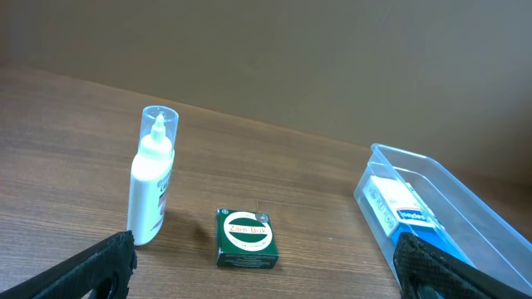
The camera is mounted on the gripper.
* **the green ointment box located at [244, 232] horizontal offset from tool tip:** 2.4 centimeters left
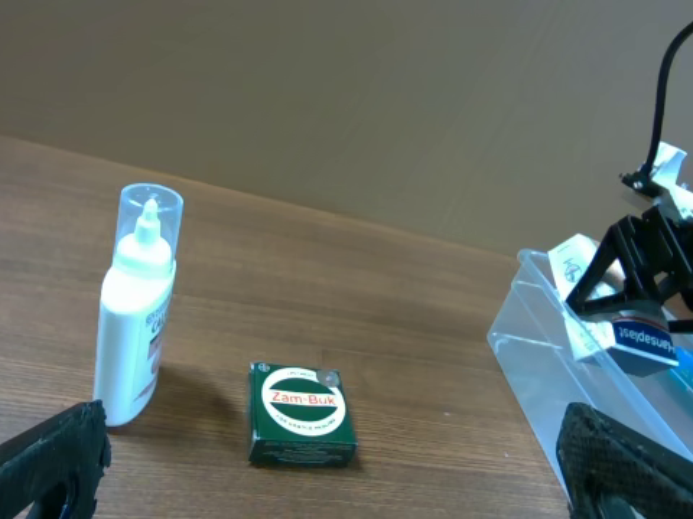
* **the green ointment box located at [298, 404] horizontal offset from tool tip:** 2.4 centimeters left
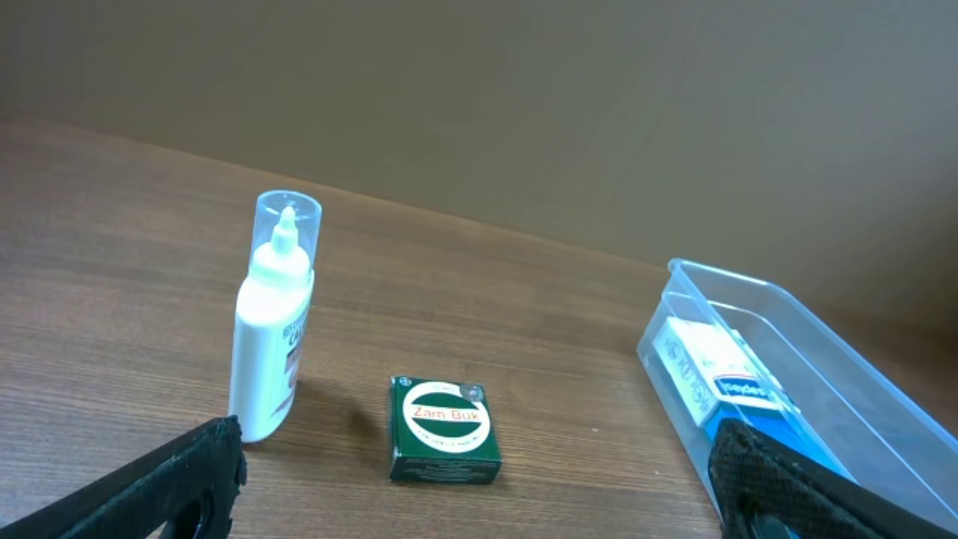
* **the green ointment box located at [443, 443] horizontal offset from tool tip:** 2.1 centimeters left
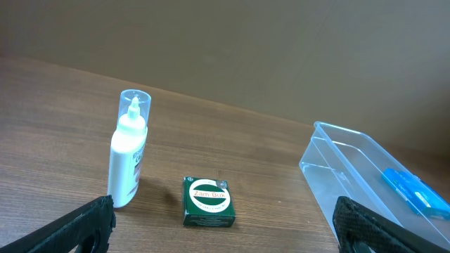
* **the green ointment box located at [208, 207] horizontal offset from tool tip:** 2.1 centimeters left
